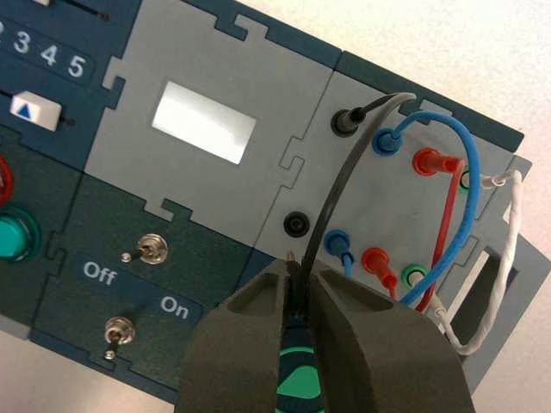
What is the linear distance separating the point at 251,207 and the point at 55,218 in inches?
4.31

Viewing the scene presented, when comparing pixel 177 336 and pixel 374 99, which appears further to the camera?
pixel 177 336

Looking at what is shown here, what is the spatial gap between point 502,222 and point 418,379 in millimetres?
151

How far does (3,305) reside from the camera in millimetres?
213

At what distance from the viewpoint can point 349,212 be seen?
0.192m

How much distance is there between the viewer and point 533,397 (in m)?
0.299

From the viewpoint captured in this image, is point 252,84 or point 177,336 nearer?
point 252,84

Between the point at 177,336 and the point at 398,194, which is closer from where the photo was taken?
the point at 398,194

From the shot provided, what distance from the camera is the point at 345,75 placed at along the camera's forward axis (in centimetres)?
18.1

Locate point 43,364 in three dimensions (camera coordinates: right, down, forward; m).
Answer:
(-0.202, 0.138, 0.315)

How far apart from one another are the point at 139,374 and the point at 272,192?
13.6 cm

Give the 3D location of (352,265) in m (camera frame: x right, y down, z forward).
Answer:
(0.041, 0.032, 0.197)

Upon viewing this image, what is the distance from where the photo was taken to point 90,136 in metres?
0.192

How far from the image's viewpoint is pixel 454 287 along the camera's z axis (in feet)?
0.644

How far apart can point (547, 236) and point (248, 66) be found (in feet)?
0.841

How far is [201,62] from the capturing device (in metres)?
0.183

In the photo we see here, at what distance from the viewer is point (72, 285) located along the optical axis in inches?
8.18
